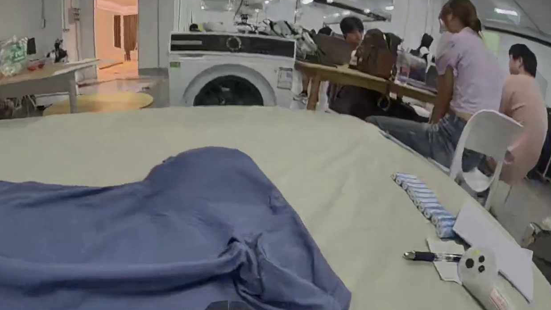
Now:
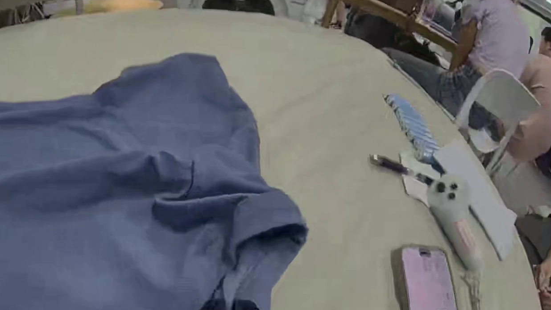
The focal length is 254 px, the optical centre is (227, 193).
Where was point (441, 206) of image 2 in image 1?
[473, 281]
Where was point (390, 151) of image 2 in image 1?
[418, 241]
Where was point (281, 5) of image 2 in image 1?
[268, 91]
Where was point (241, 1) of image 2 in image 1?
[227, 90]
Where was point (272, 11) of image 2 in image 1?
[261, 99]
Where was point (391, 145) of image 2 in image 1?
[416, 232]
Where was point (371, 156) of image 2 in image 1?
[405, 254]
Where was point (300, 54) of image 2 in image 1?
[306, 148]
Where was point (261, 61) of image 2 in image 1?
[274, 165]
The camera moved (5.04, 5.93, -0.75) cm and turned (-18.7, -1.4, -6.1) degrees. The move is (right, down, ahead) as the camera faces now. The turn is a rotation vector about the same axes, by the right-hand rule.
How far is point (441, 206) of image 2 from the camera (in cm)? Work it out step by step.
Same point in image 1: (473, 281)
Lens distortion: too large to triangulate
Depth by eye ≈ 25.1 cm
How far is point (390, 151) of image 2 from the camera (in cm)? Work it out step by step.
Same point in image 1: (418, 241)
Lens distortion: too large to triangulate
Depth by eye ≈ 32.2 cm
